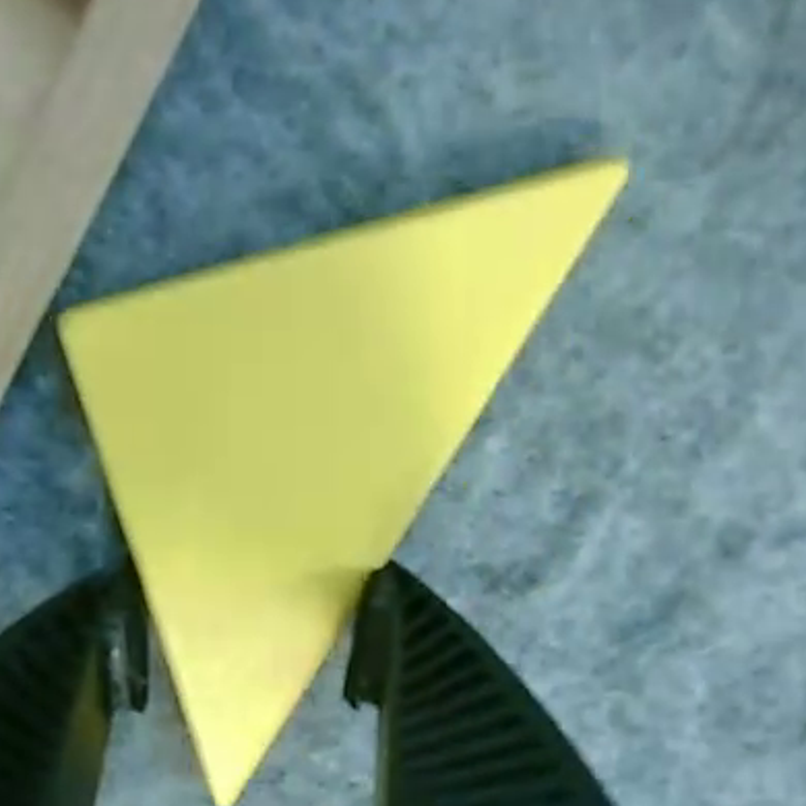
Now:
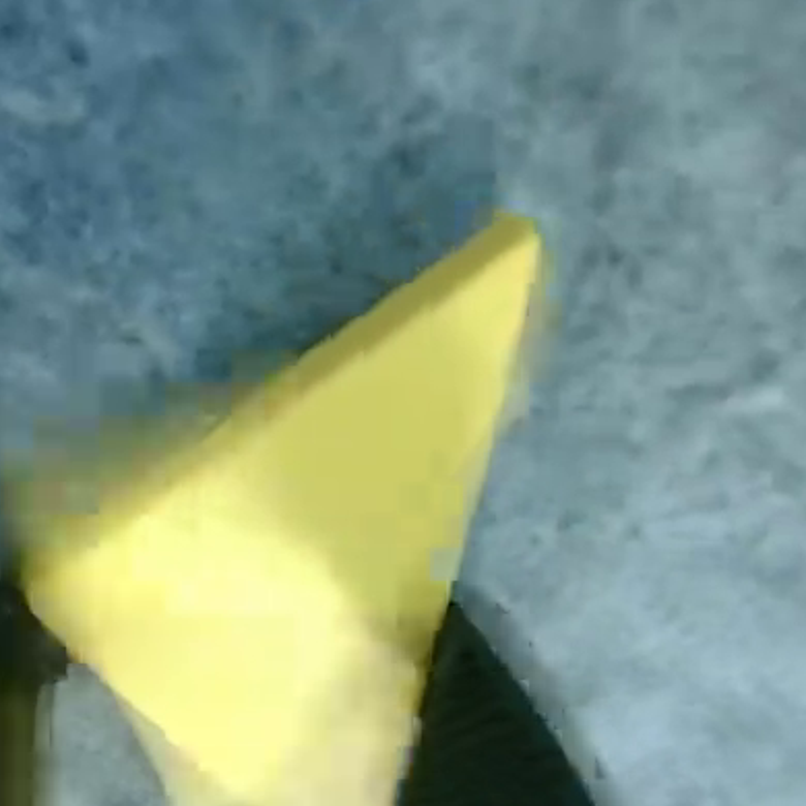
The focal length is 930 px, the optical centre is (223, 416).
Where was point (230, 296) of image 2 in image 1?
[463, 77]
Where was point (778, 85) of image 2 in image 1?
out of view
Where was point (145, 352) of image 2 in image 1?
[379, 124]
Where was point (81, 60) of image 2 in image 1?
out of view
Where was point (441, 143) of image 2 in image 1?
out of view
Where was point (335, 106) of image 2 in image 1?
out of view
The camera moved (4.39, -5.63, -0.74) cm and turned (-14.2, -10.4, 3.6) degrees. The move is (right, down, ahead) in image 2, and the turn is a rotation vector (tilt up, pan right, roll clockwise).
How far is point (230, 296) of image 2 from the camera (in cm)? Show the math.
In image 1: (463, 77)
Lens distortion: small
Corrected for the turn = (463, 77) rotated by (14.2, 10.4, -3.6) degrees = (670, -280)
Parallax in y = -280 - 296 = -576 px
Pixels from centre = -280 - 416 = -696 px
Depth = (focal length × move down - pixels from centre × move ahead) / parallax = (930 × (-5.63) - (-696) × (-0.74)) / (-576) = (-5235.9 - 515.04) / (-576) = -5750.94 / (-576) = 10.0 cm
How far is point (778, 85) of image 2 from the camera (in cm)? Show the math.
In image 1: out of view, so can't triangulate
Depth by eye ≈ 8.8 cm
